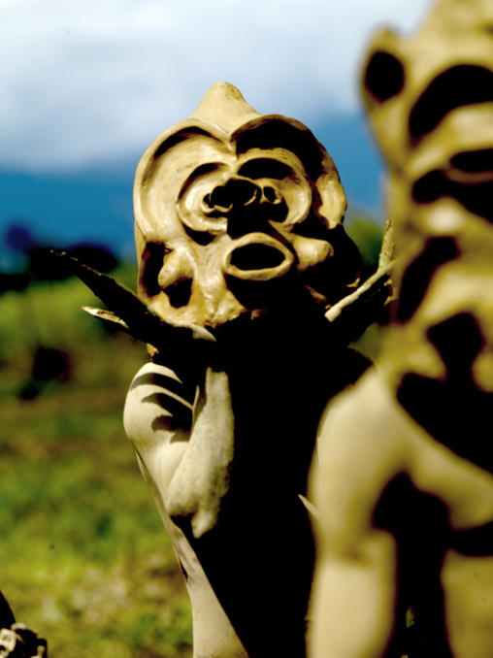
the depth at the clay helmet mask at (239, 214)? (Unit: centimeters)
245.5 centimeters
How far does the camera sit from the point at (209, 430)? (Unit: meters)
2.421 meters
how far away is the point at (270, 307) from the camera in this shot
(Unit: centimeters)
241.4 centimeters
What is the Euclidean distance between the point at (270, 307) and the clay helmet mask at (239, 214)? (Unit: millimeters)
170 millimeters
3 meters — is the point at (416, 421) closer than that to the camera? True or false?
true
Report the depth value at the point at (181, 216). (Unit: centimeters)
253.9 centimeters
